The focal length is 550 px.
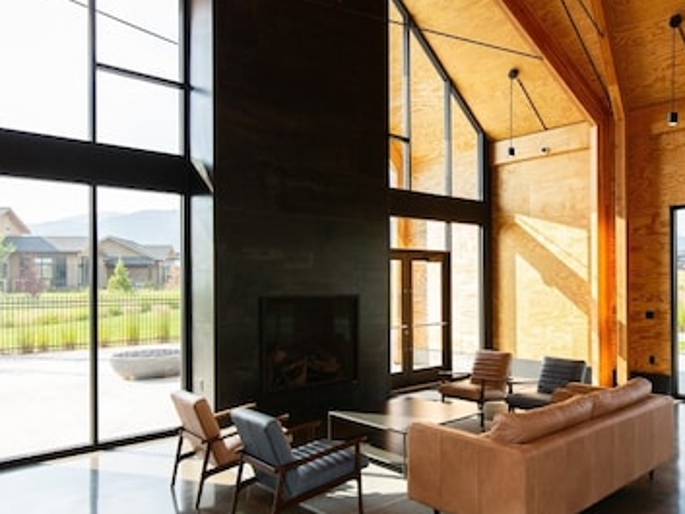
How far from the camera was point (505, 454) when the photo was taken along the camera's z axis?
10.6 feet

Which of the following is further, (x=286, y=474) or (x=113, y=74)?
(x=113, y=74)

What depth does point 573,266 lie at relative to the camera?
8396 millimetres

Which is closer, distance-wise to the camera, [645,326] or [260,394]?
[260,394]

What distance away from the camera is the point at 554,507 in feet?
10.9

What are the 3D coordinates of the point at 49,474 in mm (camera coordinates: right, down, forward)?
(-2549, 1933, 5190)

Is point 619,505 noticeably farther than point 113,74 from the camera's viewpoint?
No

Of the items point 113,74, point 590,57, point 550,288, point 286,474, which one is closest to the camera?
point 286,474

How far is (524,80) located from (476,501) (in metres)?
6.85

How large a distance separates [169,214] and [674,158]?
22.2ft

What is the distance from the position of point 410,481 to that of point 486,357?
336cm

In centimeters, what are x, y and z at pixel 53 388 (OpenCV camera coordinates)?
(-278, 130, 576)

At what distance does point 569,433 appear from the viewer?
355cm

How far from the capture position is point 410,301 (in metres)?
8.67

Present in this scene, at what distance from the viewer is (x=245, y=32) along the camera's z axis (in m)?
6.29

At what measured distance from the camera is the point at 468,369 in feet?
30.1

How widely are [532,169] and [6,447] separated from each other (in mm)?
7912

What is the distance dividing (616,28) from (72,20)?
6.29 m

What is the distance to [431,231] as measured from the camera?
9166mm

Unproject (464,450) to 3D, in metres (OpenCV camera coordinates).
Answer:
(0.81, 1.27, 3.49)

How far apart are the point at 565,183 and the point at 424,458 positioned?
6255 mm

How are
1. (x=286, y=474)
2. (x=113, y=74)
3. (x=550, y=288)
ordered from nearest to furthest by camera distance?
(x=286, y=474)
(x=113, y=74)
(x=550, y=288)

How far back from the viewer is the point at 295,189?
21.5 ft
